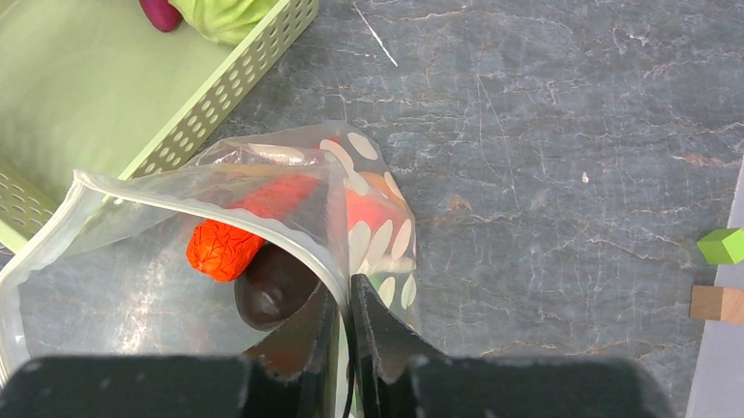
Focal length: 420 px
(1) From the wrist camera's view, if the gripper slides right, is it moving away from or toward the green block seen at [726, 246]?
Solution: Toward.
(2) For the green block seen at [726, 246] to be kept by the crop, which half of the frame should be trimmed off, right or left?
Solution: Left.
